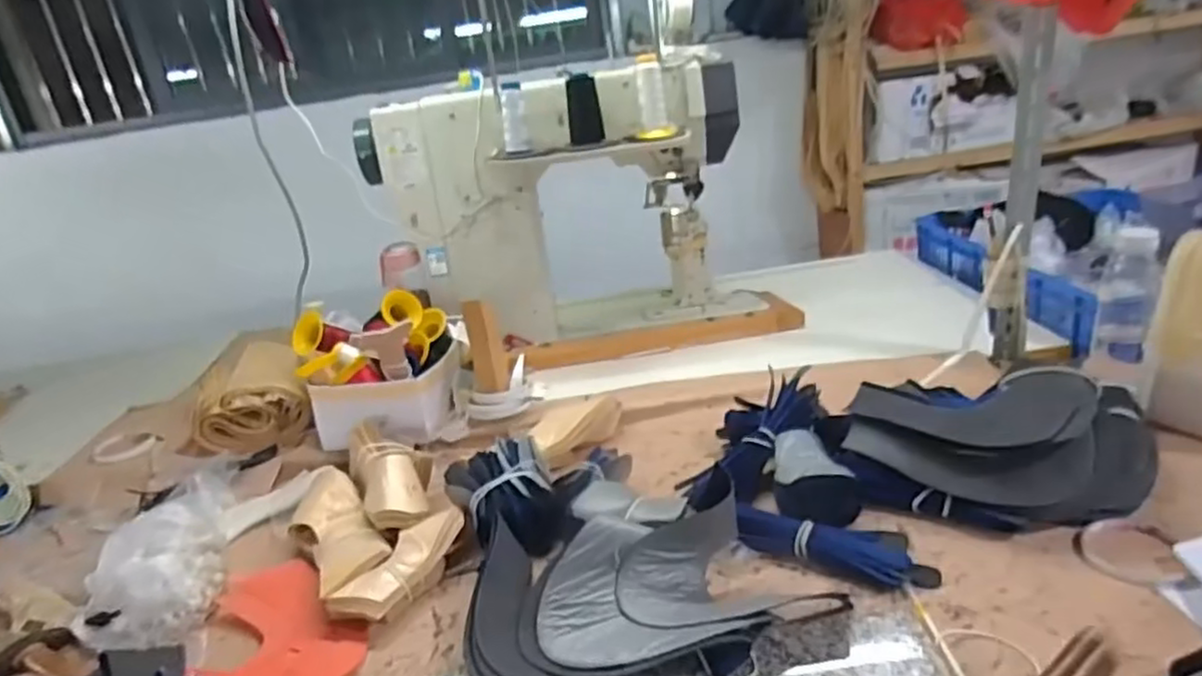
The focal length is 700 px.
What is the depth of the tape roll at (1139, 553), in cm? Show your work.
Endpoints: (1071, 543), (1192, 576)
True span ≈ 11.1 cm
Apparent span = sqrt((1192 - 1071)^2 + (576 - 543)^2) = 125 px
Depth = focal length * true span / apparent span = 700 * 11.1 / 125 = 62.2 cm
